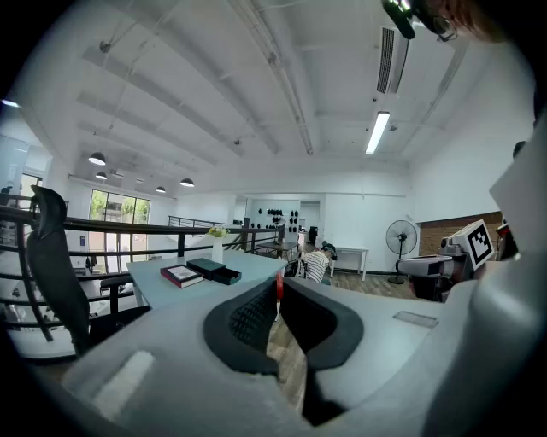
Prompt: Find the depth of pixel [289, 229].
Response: 5.81 m.

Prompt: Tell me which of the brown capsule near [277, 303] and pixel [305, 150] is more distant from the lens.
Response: Not in the image.

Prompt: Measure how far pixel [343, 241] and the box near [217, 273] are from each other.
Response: 3.32 m.

